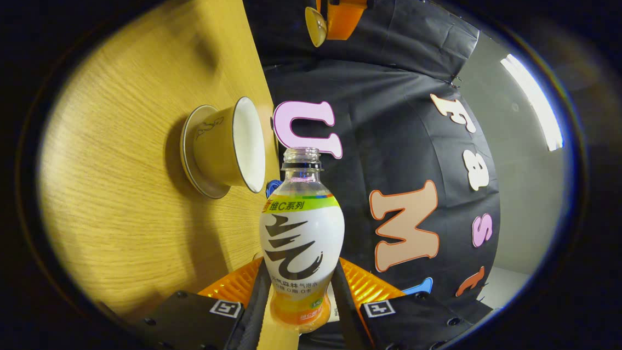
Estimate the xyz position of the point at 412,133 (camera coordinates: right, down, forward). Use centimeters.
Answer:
(49.1, -23.3, 72.2)

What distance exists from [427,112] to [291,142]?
74.9cm

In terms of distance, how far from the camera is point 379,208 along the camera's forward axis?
655 millimetres

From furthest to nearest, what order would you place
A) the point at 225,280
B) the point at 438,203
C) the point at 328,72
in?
the point at 328,72 > the point at 438,203 > the point at 225,280

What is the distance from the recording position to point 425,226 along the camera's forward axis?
0.62 meters

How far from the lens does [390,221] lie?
24.92 inches

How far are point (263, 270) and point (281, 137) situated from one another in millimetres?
639

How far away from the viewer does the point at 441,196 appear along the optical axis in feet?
2.17

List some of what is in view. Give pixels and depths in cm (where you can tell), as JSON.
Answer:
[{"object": "teacup", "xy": [229, 145], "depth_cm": 8.0}, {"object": "bottle", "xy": [301, 238], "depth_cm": 9.5}, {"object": "lid", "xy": [315, 26]}]

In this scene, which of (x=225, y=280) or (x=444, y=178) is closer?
(x=225, y=280)

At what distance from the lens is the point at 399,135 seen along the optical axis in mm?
722

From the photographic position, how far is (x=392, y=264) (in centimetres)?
57.8

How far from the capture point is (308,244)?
0.314 feet

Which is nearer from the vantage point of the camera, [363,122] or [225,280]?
[225,280]

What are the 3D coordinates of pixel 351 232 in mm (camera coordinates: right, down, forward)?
(159, 256, 641)

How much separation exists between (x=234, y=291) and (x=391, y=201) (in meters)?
0.69

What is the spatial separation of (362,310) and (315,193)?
0.273ft

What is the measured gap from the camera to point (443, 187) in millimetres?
668
